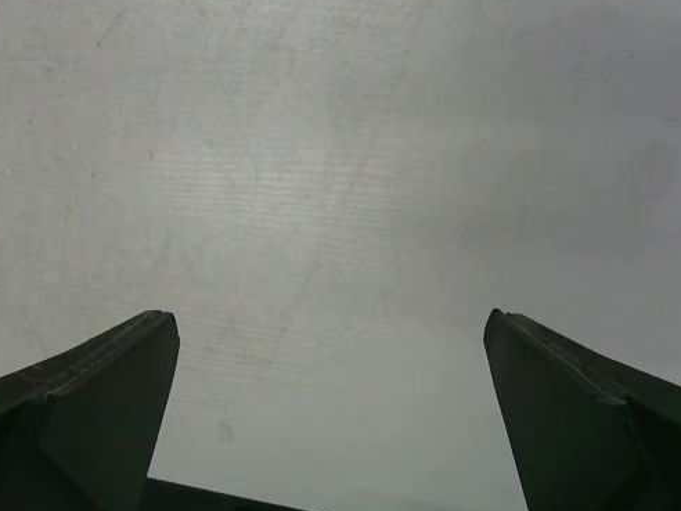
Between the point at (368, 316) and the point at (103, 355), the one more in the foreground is the point at (103, 355).
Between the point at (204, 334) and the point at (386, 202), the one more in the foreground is the point at (386, 202).
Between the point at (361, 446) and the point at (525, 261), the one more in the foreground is the point at (525, 261).
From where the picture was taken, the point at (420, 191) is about 265 millimetres away.
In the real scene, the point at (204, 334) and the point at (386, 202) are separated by 137 millimetres, point to point.
